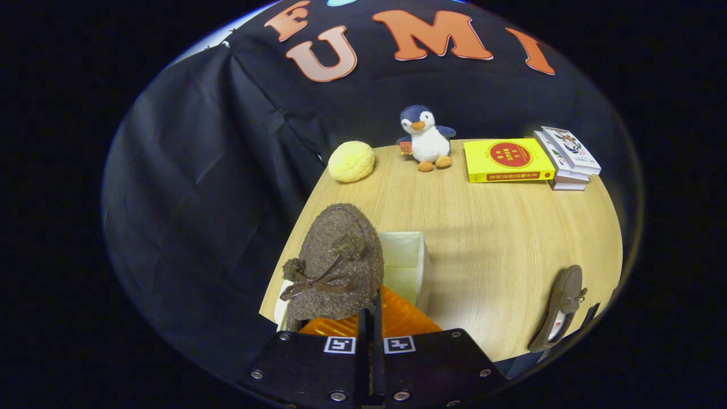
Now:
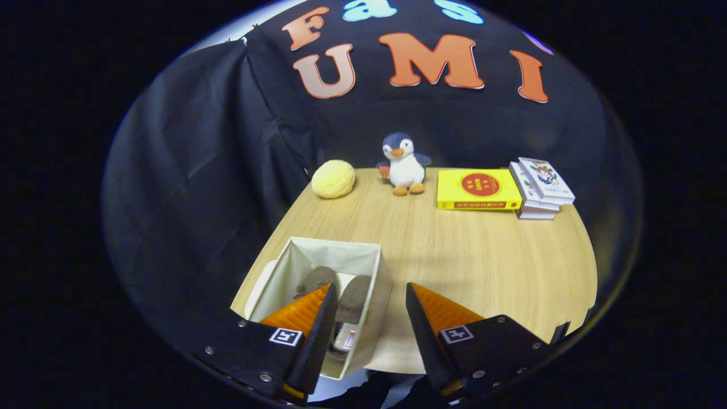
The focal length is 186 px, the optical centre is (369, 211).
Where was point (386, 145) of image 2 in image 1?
[405, 119]
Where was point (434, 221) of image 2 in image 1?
[467, 196]
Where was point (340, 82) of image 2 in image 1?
[341, 63]
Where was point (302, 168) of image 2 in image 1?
[315, 155]
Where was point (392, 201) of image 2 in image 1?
[419, 178]
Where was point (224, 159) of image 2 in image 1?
[231, 158]
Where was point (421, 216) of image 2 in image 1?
[453, 192]
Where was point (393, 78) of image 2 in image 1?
[398, 53]
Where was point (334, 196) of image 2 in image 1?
[355, 179]
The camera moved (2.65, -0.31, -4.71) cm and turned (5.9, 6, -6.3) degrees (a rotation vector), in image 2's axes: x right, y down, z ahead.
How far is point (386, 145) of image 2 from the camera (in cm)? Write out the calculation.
Same point in image 1: (405, 119)
Lens distortion: too large to triangulate
Depth by eye ≈ 55.8 cm
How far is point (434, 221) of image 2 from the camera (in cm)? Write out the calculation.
Same point in image 1: (467, 196)
Lens distortion: too large to triangulate
Depth by eye ≈ 51.0 cm
